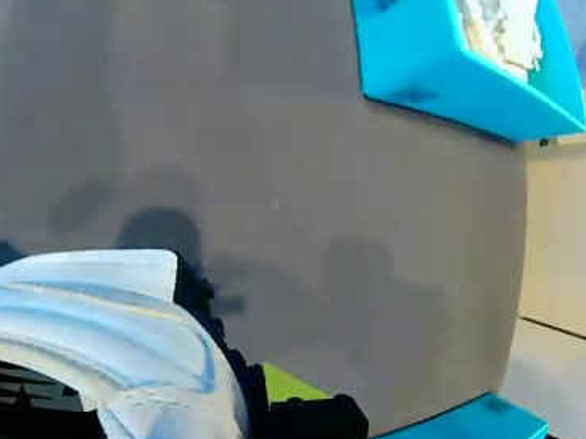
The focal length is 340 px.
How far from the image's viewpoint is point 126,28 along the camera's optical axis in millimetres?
252

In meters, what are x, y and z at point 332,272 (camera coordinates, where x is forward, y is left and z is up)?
(0.330, -0.039, -0.052)

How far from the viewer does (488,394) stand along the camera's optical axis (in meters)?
0.44

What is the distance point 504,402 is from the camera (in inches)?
16.08

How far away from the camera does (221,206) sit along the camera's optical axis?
0.948 feet

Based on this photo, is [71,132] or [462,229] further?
[462,229]

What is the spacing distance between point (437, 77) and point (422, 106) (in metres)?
0.08

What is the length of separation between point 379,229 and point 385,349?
139mm

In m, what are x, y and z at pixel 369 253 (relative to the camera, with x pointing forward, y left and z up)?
(0.344, -0.080, -0.034)

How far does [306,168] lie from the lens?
31.6cm

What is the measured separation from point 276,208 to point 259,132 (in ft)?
0.23

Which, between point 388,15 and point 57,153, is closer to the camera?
point 57,153

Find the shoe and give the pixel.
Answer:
[110,346]

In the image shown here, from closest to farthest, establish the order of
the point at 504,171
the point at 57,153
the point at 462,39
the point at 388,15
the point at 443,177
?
the point at 462,39 < the point at 57,153 < the point at 388,15 < the point at 443,177 < the point at 504,171

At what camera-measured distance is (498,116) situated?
0.34 meters

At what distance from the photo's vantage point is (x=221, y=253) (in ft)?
0.95

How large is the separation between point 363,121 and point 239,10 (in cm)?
16.9

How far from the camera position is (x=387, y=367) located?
36.3 cm
